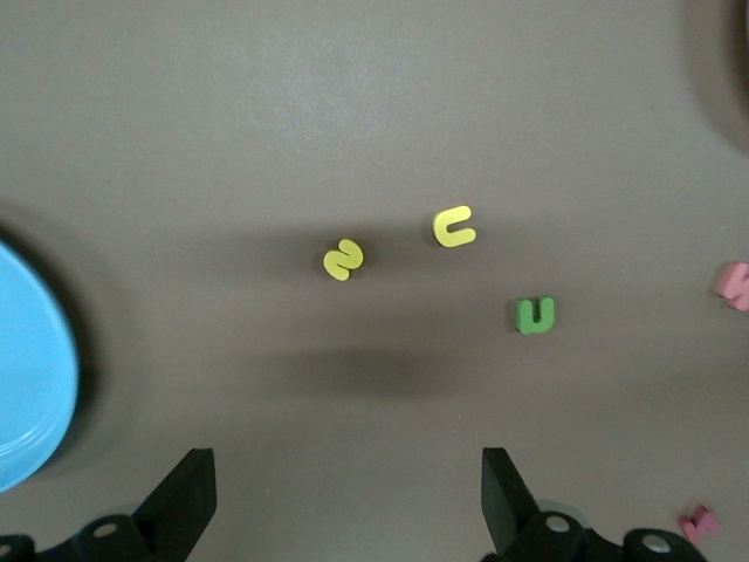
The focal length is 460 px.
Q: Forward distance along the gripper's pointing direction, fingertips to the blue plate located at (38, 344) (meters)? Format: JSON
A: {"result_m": 0.116}
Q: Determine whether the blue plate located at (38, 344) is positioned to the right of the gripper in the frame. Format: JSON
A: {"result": false}
